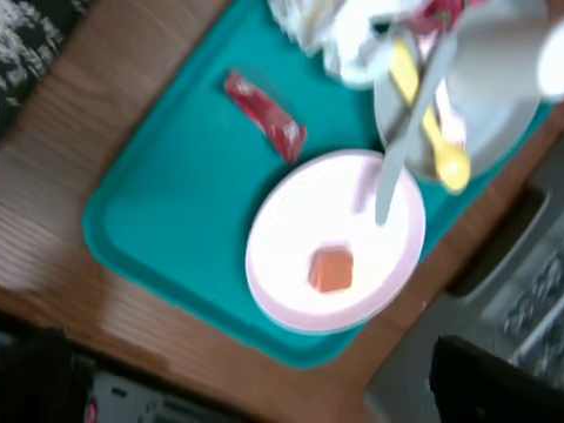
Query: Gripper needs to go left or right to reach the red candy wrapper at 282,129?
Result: Right
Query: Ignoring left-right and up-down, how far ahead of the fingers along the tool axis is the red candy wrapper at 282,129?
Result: 24 cm
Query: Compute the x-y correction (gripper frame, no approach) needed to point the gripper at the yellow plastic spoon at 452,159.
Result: Right 19 cm; down 4 cm
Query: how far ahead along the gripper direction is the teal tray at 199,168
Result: 23 cm
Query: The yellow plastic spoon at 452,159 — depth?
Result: 36 cm
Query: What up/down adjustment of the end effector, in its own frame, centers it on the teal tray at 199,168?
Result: Down 4 cm
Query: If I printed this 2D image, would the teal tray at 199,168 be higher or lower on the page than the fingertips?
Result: Higher
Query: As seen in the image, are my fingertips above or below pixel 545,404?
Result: Above
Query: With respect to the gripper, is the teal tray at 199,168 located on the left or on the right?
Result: Left
